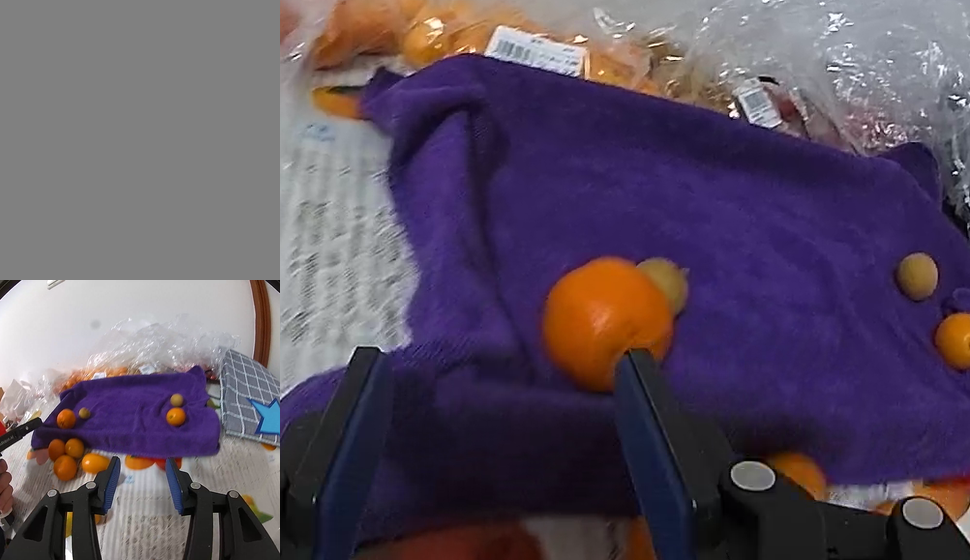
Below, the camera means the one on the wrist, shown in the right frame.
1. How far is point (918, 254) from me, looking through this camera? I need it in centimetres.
33.2 cm
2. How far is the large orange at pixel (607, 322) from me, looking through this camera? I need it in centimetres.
17.8 cm
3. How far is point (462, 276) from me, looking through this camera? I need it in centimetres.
17.0 cm
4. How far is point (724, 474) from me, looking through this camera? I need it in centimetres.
8.3 cm
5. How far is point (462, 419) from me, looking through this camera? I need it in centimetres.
13.8 cm
